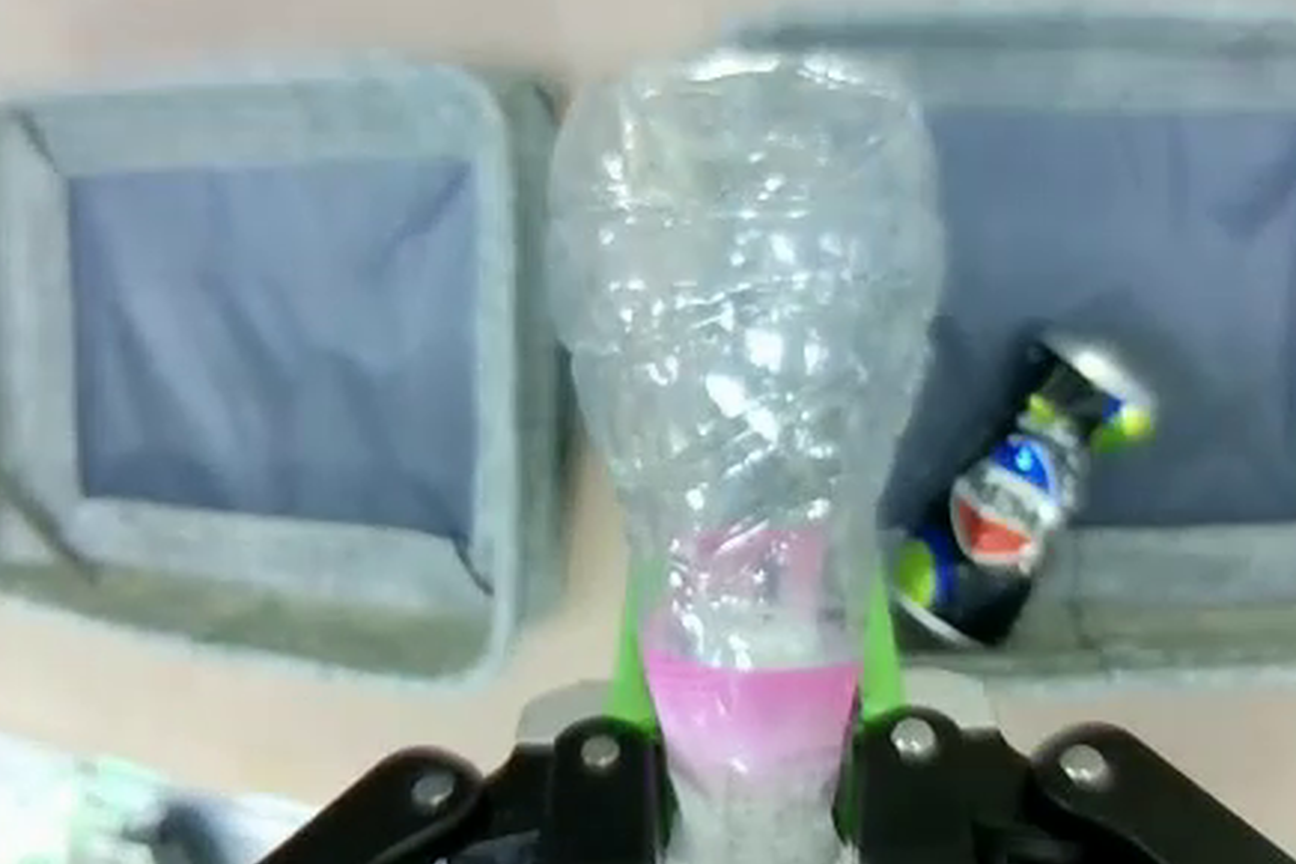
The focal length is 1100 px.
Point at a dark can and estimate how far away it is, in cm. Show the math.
Pixel: (975, 552)
Edges: (929, 630), (1114, 353)
Apparent span = √((1114 − 929)² + (630 − 353)²) = 333 px
Actual span ≈ 11.7 cm
Depth = focal length × actual span ÷ apparent span = 1100 × 11.7 ÷ 333 = 38.6 cm
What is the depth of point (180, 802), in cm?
67.7
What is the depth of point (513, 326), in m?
0.355
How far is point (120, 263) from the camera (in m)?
0.453
